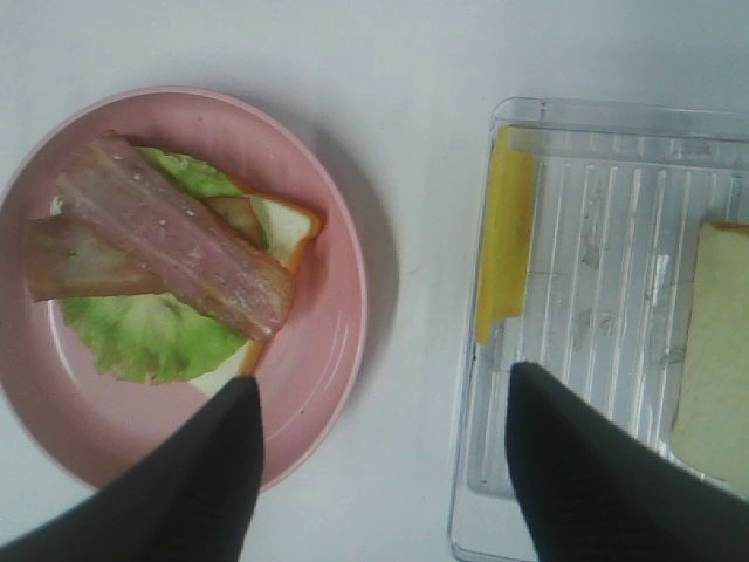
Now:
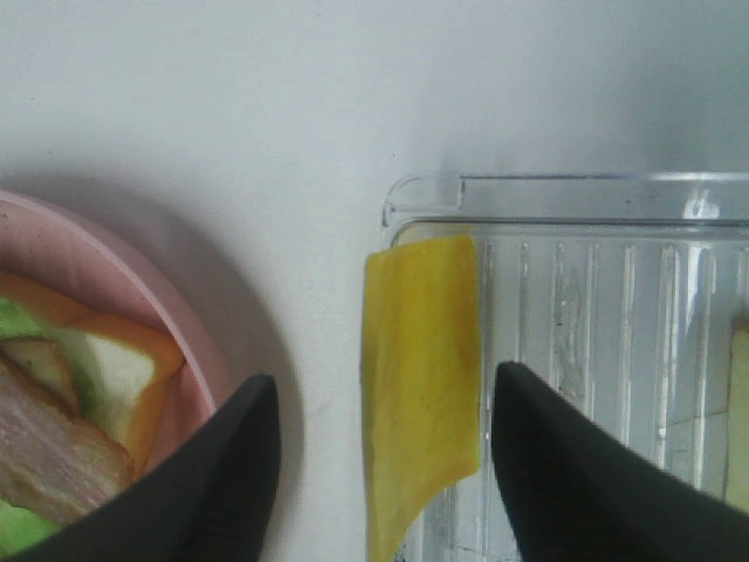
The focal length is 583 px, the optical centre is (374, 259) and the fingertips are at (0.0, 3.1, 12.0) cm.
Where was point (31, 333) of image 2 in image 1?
[230, 192]
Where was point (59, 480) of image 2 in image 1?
[238, 293]
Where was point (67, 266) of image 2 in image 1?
[240, 159]
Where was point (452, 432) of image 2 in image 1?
[508, 284]
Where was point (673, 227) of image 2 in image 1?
[667, 155]
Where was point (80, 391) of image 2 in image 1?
[261, 234]
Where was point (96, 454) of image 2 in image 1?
[269, 276]
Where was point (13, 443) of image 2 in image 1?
[208, 268]
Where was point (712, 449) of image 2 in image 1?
[681, 306]
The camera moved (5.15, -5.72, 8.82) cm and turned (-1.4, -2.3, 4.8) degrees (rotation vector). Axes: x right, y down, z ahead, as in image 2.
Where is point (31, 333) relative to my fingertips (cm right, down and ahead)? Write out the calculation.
Same point in image 1: (230, 192)
Lens distortion: small
With the camera's turn undone = (230, 192) rotated by (1.4, 2.3, -4.8) degrees = (249, 189)
Disparity in x = 249 - 31 = 218 px
Pixels from centre = 249 - 374 = -125 px
Depth = (focal length · move right - pixels from centre · move ahead) / disparity = (583 · 5.15 - (-125) · 8.82) / 218 = (3002.45 - (-1102.5)) / 218 = 4104.95 / 218 = 18.8 cm
Right of the camera ≈ -10.9 cm
Down from the camera ≈ 2.3 cm
From the fingertips = (right, down, depth) - fingertips = (-10.9, 2.3, 18.8) - (0.0, 3.1, 12.0) = (-10.9, -0.8, 6.8) cm
Between the fingers? no
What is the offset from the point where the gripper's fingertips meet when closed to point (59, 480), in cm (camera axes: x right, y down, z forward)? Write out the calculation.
Same point in image 1: (238, 293)
Lens distortion: small
With the camera's turn undone = (238, 293) rotated by (1.4, 2.3, -4.8) degrees = (265, 289)
Disparity in x = 265 - 59 = 206 px
Pixels from centre = 265 - 374 = -109 px
Depth = (focal length · move right - pixels from centre · move ahead) / disparity = (583 · 5.15 - (-109) · 8.82) / 206 = (3002.45 - (-961.38)) / 206 = 3963.83 / 206 = 19.2 cm
Right of the camera ≈ -10.2 cm
Down from the camera ≈ 7.2 cm
From the fingertips = (right, down, depth) - fingertips = (-10.2, 7.2, 19.2) - (0.0, 3.1, 12.0) = (-10.2, 4.1, 7.2) cm
Between the fingers? no
